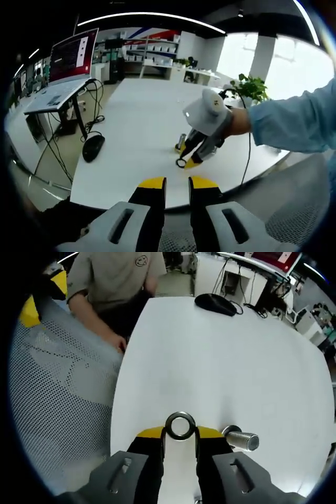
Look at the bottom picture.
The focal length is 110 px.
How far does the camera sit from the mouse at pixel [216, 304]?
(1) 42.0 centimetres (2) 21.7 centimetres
(2) 21.7 centimetres
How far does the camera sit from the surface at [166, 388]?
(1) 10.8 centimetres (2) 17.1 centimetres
(2) 17.1 centimetres
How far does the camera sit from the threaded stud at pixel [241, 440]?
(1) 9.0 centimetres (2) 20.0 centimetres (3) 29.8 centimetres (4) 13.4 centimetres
(1) 9.0 centimetres
